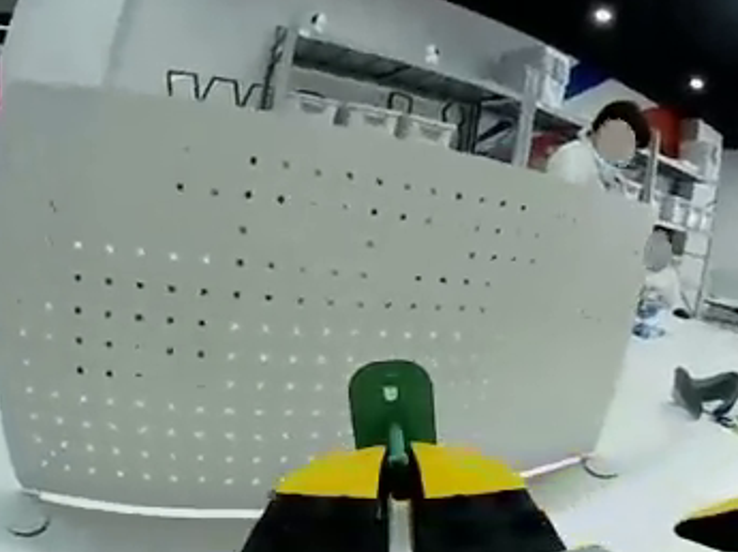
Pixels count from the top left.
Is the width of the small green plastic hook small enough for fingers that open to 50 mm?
Yes.
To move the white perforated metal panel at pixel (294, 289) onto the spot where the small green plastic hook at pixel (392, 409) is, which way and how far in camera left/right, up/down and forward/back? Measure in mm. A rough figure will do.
Right 77 mm / down 5 mm / back 234 mm.
